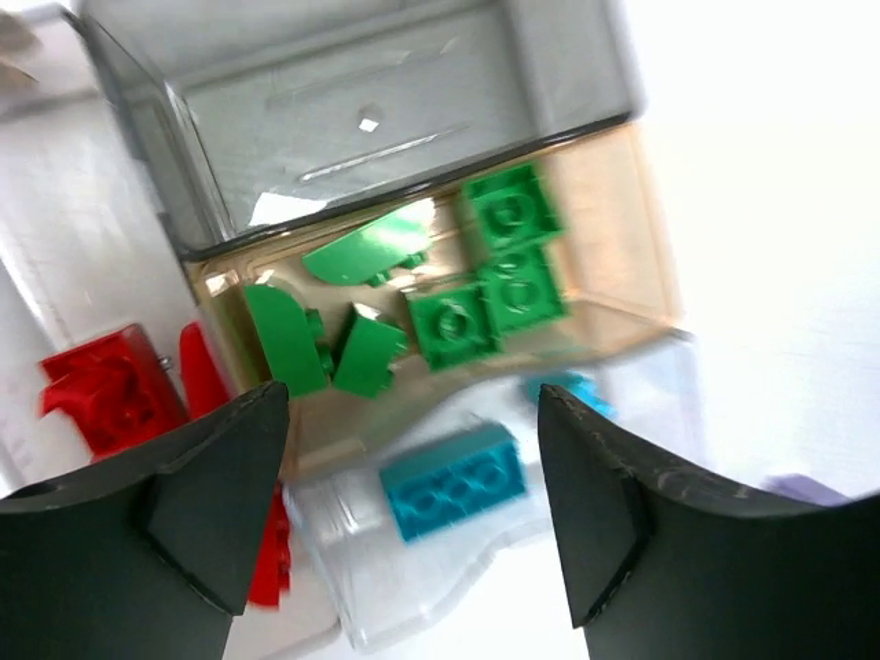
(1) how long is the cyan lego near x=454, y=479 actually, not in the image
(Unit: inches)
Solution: 2.5 in
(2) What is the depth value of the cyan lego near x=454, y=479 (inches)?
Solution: 9.7 in
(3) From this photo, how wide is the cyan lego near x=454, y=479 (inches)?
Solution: 1.5 in
